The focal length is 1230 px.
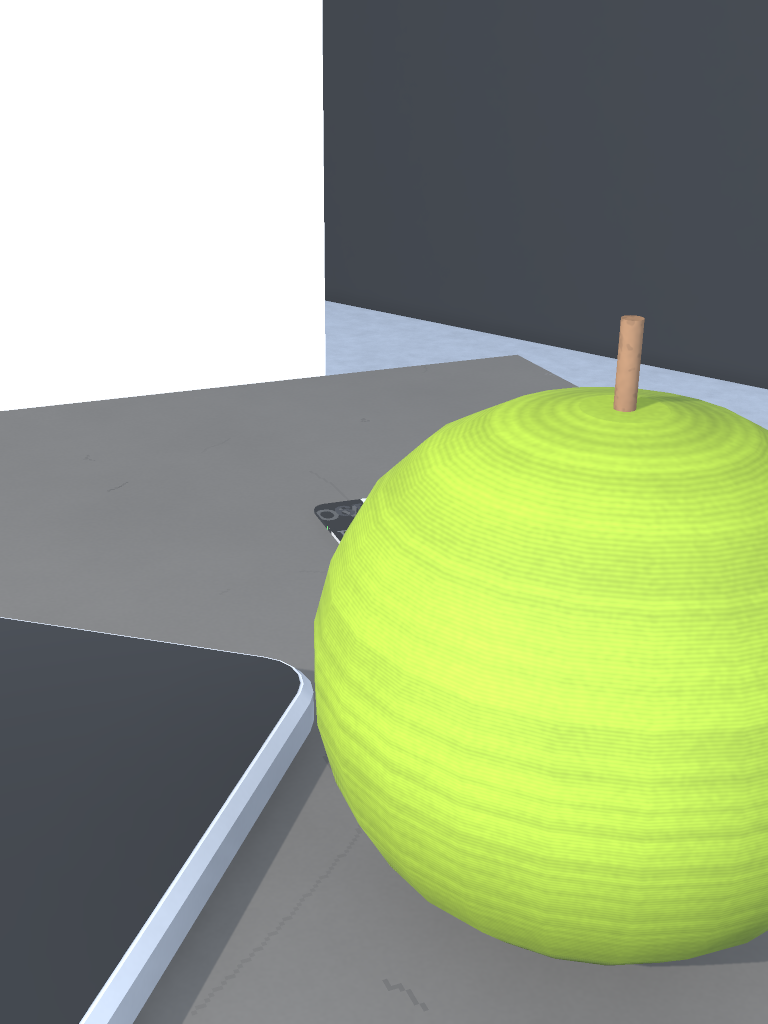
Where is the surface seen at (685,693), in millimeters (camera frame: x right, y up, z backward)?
(28, -17, -114)

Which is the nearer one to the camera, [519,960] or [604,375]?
[519,960]

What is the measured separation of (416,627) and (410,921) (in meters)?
0.05

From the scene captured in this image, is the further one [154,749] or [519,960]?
[154,749]

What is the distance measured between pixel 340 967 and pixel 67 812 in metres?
0.04

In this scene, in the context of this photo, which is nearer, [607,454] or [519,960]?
[607,454]

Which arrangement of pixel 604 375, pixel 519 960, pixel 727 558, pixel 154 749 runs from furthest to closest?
1. pixel 604 375
2. pixel 154 749
3. pixel 519 960
4. pixel 727 558

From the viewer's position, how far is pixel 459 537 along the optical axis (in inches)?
4.91

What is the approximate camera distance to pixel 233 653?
19.8cm

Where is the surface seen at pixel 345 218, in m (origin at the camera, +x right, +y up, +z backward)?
(-0.131, 0.996, -4.187)

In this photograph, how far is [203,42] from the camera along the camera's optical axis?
52.5 centimetres

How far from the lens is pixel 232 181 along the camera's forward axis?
1.808 ft

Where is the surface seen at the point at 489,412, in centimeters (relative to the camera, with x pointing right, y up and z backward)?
(1.2, 1.1, -14.2)

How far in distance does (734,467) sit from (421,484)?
3.3 centimetres

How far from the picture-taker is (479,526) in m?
0.12

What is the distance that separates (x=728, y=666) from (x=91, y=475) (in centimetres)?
20.6

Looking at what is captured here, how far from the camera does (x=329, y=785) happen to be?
0.589ft

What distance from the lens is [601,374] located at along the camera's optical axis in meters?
3.54

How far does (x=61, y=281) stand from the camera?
1.764 ft

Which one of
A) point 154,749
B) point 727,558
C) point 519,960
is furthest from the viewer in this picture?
point 154,749

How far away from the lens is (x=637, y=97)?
340.6 cm

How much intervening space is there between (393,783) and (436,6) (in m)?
3.92

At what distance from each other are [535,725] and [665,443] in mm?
33
